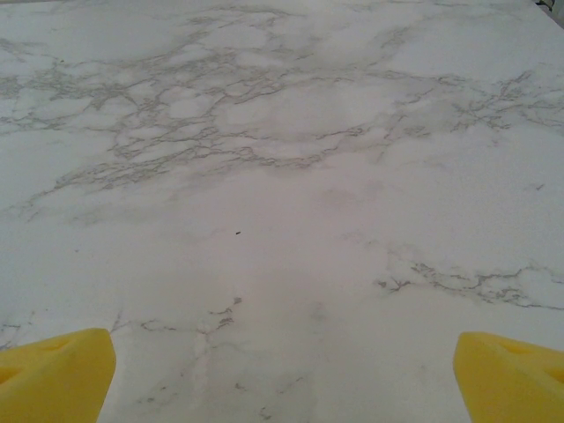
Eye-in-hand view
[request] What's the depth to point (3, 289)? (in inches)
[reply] 6.5 in
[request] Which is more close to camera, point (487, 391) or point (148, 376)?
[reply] point (487, 391)
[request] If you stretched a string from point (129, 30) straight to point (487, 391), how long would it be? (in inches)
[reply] 14.4 in
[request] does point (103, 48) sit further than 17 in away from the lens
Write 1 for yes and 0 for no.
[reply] 0
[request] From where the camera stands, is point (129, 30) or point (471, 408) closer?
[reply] point (471, 408)
